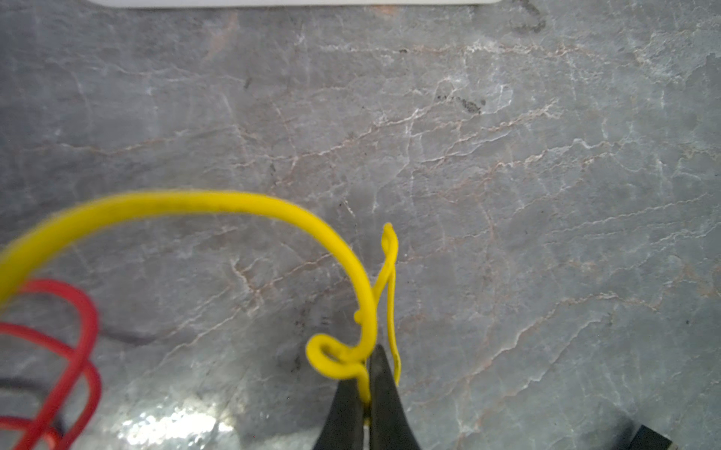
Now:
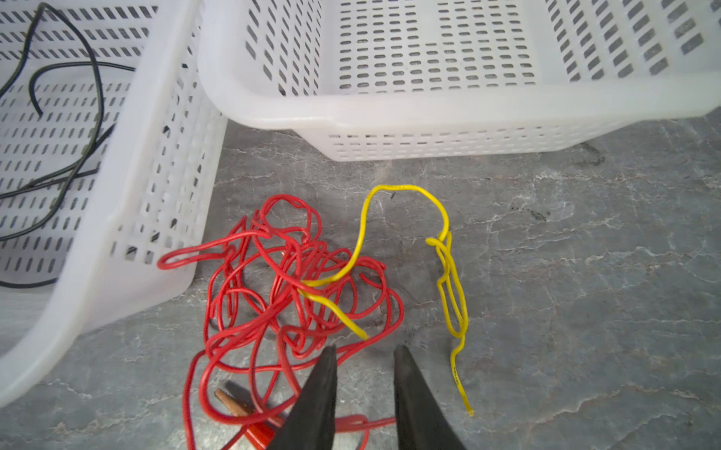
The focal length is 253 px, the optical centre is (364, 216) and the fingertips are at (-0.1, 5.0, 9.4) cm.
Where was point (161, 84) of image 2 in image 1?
out of view
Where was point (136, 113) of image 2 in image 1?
out of view
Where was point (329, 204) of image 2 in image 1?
[114, 108]
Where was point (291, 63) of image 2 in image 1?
out of view
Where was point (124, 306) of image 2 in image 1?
out of view
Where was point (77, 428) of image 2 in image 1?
out of view
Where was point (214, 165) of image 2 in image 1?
out of view
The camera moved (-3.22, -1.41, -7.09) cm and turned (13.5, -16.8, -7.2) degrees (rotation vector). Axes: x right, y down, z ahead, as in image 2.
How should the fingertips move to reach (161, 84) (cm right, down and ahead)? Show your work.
Match in image 1: out of view, so can't triangulate
Estimated depth ≈ 10.8 cm
Right of the camera ≈ -8.7 cm
Down from the camera ≈ -5.3 cm
Offset = (right, down, depth) − fingertips = (-8.7, -5.3, 10.8) − (-0.1, 5.0, 9.4) = (-8.6, -10.3, 1.4) cm
If I closed now, would that point be between the fingertips? no
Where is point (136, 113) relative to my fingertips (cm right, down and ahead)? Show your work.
Match in image 1: out of view, so can't triangulate
Estimated depth ≈ 10.4 cm
Right of the camera ≈ -9.4 cm
Down from the camera ≈ -4.0 cm
Offset = (right, down, depth) − fingertips = (-9.4, -4.0, 10.4) − (-0.1, 5.0, 9.4) = (-9.3, -9.0, 1.0) cm
If I closed now, would that point be between the fingertips? no
